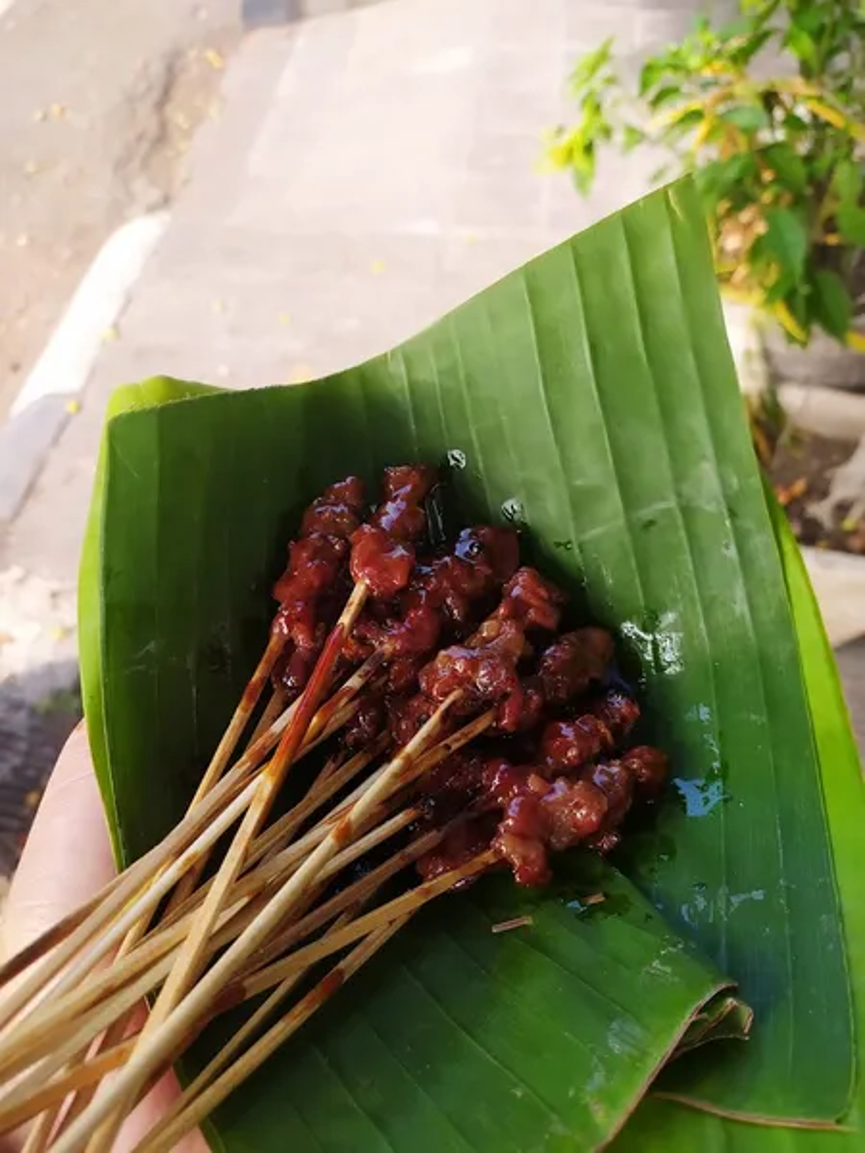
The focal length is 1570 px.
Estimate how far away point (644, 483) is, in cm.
33.1
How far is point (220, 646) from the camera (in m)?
0.327
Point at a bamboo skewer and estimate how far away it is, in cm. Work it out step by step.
Pixel: (248, 761)
Edge pixels: (64, 1123), (368, 662)
Size in pixels = sqrt((368 - 64)^2 + (1123 - 662)^2) = 552 px
Actual size ≈ 11.0 cm
Distance from the camera = focal length * actual size / size in pixels = 1570 * 11.0 / 552 = 31.3 cm
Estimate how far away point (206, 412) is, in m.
0.329
